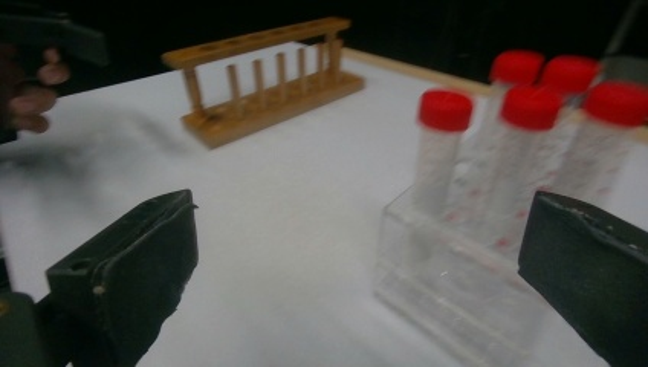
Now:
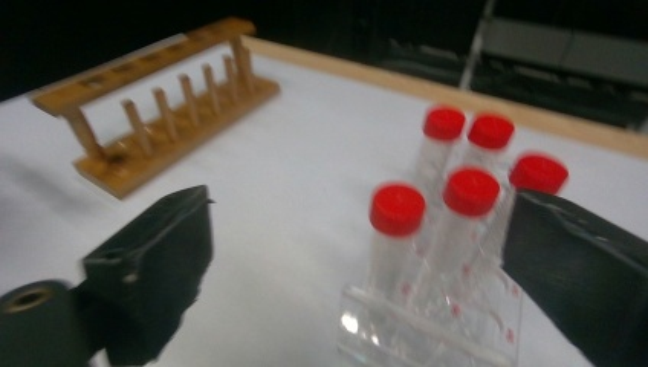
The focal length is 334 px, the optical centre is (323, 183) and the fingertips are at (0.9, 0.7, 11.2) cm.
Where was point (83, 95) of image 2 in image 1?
[199, 57]
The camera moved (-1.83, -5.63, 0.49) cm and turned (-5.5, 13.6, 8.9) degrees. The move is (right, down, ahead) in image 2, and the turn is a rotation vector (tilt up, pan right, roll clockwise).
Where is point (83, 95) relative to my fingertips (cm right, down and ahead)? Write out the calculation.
In image 1: (199, 57)
Lens distortion: small
With the camera's turn undone = (199, 57) rotated by (5.5, -13.6, -8.9) degrees = (64, 30)
Disparity in y = 30 - 95 = -65 px
Pixels from centre = 30 - 183 = -153 px
Depth = (focal length · move down - pixels from centre · move ahead) / disparity = (334 · (-5.63) - (-153) · 0.49) / (-65) = (-1880.42 - (-74.97)) / (-65) = -1805.45 / (-65) = 27.8 cm
Right of the camera ≈ -20.3 cm
Down from the camera ≈ -7.4 cm
Offset = (right, down, depth) - fingertips = (-20.3, -7.4, 27.8) - (0.9, 0.7, 11.2) = (-21.2, -8.1, 16.6) cm
Would the fingertips close on that exact spot? no
